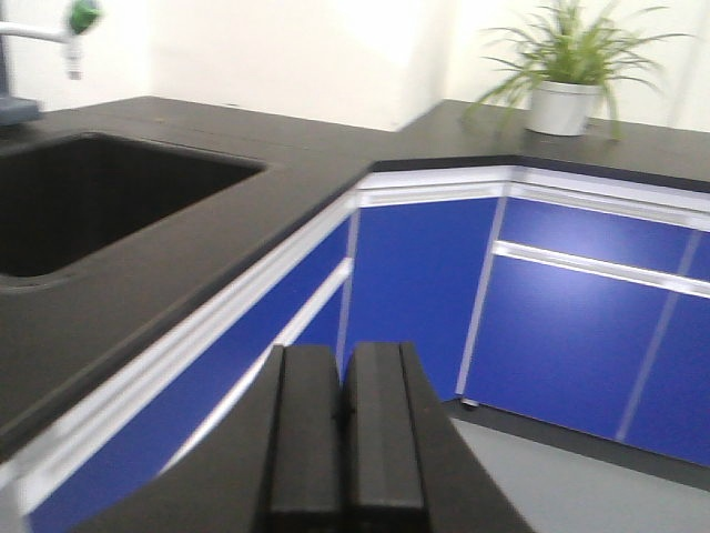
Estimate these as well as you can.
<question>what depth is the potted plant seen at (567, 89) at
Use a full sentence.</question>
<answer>The camera sees the potted plant seen at (567, 89) at a depth of 135.7 cm.</answer>
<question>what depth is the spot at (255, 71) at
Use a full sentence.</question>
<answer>The camera sees the spot at (255, 71) at a depth of 135.4 cm.</answer>
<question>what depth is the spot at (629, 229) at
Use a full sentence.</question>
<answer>The camera sees the spot at (629, 229) at a depth of 119.3 cm.</answer>
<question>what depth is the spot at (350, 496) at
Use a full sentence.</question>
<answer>The camera sees the spot at (350, 496) at a depth of 7.6 cm.</answer>
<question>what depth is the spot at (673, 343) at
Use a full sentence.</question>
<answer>The camera sees the spot at (673, 343) at a depth of 124.7 cm.</answer>
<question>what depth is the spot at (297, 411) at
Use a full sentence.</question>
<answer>The camera sees the spot at (297, 411) at a depth of 9.7 cm.</answer>
